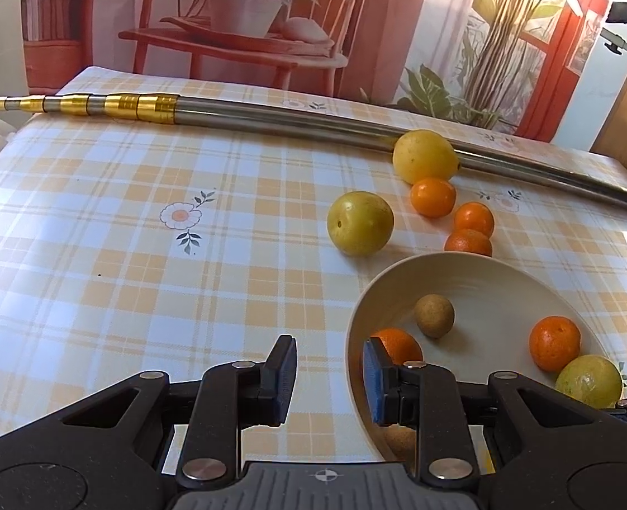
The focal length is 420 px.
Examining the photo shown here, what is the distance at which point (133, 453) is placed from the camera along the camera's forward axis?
2.46 inches

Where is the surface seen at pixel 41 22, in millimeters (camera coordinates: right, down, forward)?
(-589, -492, 651)

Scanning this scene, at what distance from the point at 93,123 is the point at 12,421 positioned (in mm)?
308

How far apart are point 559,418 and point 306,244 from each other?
0.24 meters

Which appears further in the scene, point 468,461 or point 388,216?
point 388,216

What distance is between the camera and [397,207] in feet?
1.17

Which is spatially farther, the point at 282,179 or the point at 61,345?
the point at 282,179

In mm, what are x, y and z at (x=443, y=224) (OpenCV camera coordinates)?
(114, -26, 354)

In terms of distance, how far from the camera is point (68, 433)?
64 millimetres

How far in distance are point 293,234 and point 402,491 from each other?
0.26 metres

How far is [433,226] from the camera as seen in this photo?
348mm

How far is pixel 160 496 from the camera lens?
53 millimetres

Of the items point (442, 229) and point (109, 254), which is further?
point (442, 229)

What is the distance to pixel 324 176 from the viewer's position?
14.53 inches

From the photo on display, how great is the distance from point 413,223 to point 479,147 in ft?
0.50

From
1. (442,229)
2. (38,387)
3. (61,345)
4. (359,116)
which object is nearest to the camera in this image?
(38,387)

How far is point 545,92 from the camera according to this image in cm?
74.2

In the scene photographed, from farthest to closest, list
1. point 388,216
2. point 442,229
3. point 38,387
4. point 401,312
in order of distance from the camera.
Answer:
1. point 442,229
2. point 388,216
3. point 401,312
4. point 38,387

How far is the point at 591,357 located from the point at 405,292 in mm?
132

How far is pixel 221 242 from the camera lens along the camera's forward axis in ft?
0.95

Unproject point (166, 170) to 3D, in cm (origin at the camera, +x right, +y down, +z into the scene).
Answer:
(-12.5, -7.1, 33.5)

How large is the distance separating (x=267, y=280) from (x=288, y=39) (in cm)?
61.9

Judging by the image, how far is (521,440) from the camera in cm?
6.4
